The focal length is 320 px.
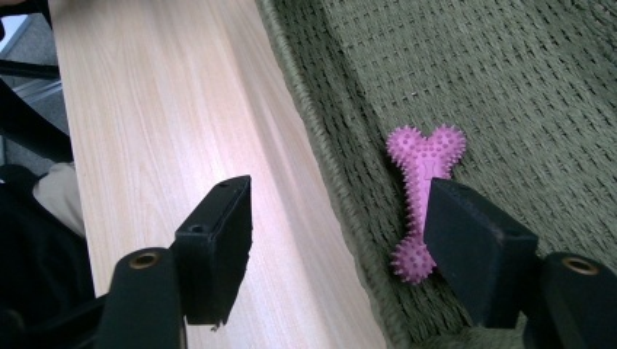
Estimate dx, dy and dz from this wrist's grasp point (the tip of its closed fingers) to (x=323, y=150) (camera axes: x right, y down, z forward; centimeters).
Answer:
(-0.1, -1.8, 4.0)

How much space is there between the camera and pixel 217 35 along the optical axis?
0.339m

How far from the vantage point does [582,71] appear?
25.9 cm

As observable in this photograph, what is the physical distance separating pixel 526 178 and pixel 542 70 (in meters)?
0.097

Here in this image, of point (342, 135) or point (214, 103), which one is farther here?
point (214, 103)

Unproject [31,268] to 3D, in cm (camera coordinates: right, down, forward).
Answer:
(-31.3, 10.6, 35.5)

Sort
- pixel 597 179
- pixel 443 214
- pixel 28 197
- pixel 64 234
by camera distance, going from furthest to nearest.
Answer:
pixel 28 197, pixel 64 234, pixel 597 179, pixel 443 214

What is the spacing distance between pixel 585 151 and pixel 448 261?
0.779 ft

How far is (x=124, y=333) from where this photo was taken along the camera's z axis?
0.158 ft

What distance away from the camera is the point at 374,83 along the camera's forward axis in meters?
0.287

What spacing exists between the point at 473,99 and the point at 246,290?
0.817 ft

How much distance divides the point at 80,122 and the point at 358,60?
0.981 ft

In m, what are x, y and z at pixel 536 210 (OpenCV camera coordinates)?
(0.172, 0.027, 0.237)

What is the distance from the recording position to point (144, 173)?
307mm

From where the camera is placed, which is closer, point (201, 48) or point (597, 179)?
point (597, 179)

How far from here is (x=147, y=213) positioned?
294 mm

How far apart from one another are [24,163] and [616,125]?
162.3 centimetres

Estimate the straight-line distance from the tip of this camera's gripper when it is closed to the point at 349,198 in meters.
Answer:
0.035

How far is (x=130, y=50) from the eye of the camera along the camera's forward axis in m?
0.355

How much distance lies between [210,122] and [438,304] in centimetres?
25.4

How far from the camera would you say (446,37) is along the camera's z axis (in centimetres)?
28.8

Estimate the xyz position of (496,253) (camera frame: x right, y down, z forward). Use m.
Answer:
(0.041, 0.017, 0.068)

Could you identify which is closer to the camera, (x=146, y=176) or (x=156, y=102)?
(x=146, y=176)

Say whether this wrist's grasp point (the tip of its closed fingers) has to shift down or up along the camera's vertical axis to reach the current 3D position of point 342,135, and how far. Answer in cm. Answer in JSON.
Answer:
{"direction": "up", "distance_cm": 4.0}

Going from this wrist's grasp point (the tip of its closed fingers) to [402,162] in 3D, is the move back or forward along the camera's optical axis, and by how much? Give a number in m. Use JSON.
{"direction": "forward", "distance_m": 0.129}

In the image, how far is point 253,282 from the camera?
26.1 centimetres

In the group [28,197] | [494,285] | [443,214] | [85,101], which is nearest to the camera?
[494,285]
